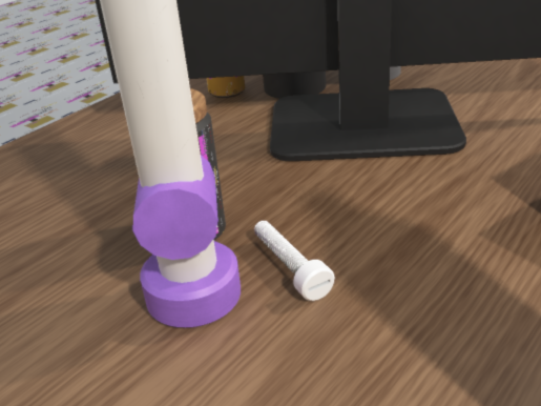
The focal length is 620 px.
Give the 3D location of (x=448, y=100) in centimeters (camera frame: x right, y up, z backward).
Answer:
(22.1, 12.8, -78.4)

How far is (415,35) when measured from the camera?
0.698 m

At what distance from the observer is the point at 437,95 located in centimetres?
79.9

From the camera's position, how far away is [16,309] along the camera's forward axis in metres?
0.518

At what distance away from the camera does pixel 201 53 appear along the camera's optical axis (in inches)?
28.35

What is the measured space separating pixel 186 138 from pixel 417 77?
545mm

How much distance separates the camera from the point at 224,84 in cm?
85.8

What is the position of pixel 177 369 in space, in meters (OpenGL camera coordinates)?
(-0.068, -0.121, -0.448)

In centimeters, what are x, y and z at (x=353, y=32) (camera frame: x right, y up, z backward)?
(8.9, 18.3, -67.3)

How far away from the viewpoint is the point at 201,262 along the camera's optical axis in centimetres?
47.3

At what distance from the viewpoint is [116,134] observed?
2.624 feet

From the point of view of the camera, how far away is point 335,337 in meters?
0.464

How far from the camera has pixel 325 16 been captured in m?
0.692

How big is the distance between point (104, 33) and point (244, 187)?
247 mm
